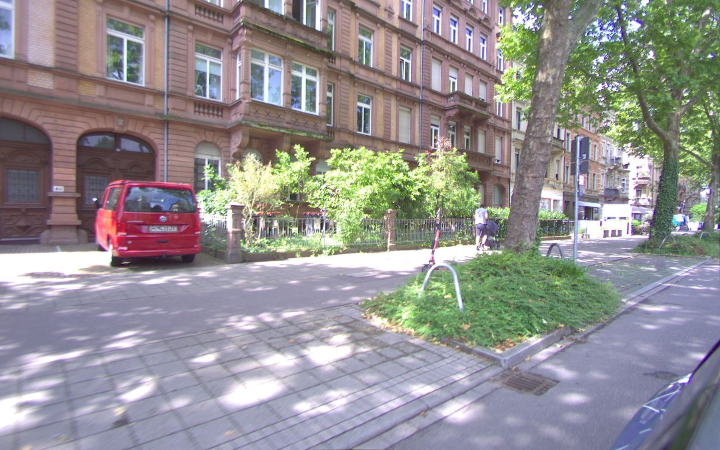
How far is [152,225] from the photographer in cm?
841

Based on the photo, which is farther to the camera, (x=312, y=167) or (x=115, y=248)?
(x=312, y=167)

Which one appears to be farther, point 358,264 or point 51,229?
point 51,229

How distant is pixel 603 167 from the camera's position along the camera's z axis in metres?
47.3

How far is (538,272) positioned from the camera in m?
5.99

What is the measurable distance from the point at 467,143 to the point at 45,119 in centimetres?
2404

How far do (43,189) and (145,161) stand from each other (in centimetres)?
322

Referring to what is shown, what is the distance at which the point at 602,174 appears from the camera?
1864 inches

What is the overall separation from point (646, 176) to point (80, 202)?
77383 mm

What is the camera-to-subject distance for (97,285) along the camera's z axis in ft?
21.5

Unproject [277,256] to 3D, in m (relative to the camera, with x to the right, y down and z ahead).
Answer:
(-2.19, 0.97, 10.54)

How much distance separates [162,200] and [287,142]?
6610 mm

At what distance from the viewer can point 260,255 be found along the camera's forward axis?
10.2 meters

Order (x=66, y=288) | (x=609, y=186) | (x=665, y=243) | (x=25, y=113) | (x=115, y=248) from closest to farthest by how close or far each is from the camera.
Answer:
(x=66, y=288) → (x=115, y=248) → (x=25, y=113) → (x=665, y=243) → (x=609, y=186)

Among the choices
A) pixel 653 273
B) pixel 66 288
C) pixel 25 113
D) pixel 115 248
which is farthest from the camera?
pixel 25 113

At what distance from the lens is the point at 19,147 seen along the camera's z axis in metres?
11.9

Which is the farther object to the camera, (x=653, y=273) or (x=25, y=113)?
(x=25, y=113)

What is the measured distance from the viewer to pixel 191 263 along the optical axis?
926 centimetres

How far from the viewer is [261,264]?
930 centimetres

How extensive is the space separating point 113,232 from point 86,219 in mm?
6452

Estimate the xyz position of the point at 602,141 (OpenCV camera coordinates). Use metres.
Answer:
(31.33, -9.59, 47.11)

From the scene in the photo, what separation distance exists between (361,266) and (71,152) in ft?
34.4

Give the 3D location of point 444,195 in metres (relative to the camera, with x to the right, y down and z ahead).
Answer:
(4.12, -1.12, 17.27)
